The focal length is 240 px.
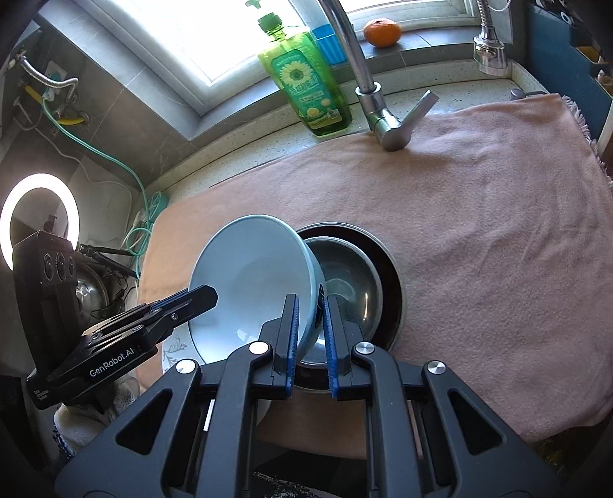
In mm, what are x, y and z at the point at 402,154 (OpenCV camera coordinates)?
(123, -114, 273)

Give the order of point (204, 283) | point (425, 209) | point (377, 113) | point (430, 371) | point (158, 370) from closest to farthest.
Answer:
point (430, 371)
point (204, 283)
point (425, 209)
point (377, 113)
point (158, 370)

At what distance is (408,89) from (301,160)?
272 mm

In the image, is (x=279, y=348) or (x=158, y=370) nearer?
(x=279, y=348)

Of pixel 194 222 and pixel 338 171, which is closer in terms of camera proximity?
pixel 338 171

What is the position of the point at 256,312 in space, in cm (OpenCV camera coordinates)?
(-3.9, 5.4, 17.4)

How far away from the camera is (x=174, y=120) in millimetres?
468

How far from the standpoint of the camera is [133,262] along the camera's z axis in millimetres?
586

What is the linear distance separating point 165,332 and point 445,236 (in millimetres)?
264

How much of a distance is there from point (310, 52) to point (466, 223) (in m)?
0.305

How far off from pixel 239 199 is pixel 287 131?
196mm

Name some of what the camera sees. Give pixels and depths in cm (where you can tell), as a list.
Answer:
- lit ring light (38,222)
- steel bowl (353,287): 18.4 cm
- dark-rimmed dish (394,283): 16.4 cm

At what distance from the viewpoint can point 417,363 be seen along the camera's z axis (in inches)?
7.44

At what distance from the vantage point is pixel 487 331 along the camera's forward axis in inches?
6.55

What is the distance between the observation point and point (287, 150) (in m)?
0.442

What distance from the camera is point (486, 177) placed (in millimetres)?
215

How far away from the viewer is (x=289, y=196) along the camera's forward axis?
33.8 cm

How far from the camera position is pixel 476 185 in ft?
0.717
